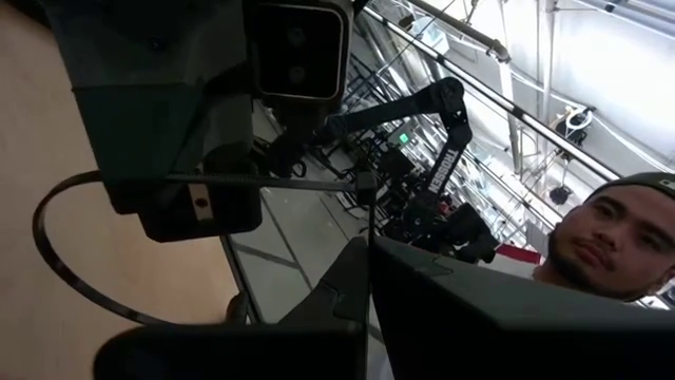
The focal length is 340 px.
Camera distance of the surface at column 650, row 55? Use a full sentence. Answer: The camera sees the surface at column 650, row 55 at a depth of 2.5 meters.
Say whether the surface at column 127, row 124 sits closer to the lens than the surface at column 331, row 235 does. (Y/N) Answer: Y.
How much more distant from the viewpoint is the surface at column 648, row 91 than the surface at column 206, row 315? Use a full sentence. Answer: In this image, the surface at column 648, row 91 is behind the surface at column 206, row 315 by roughly 2.4 meters.
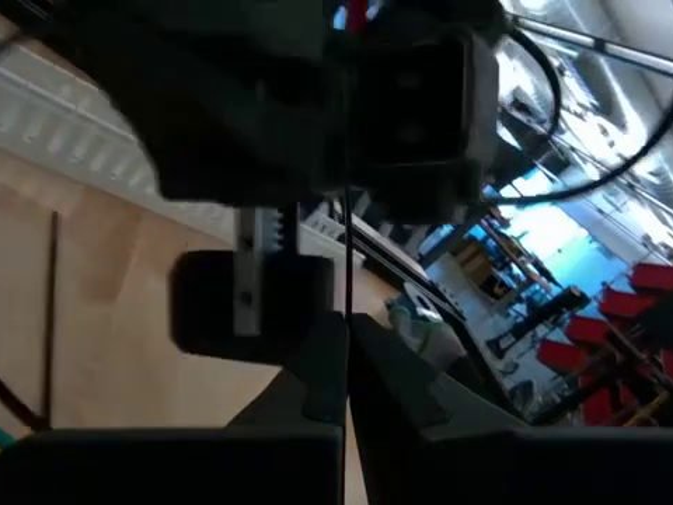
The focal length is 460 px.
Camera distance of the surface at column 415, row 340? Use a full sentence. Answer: The camera sees the surface at column 415, row 340 at a depth of 0.5 meters.
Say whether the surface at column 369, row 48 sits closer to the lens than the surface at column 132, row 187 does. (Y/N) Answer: Y.
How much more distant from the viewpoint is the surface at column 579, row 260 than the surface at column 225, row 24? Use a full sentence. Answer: In this image, the surface at column 579, row 260 is behind the surface at column 225, row 24 by roughly 4.9 meters.
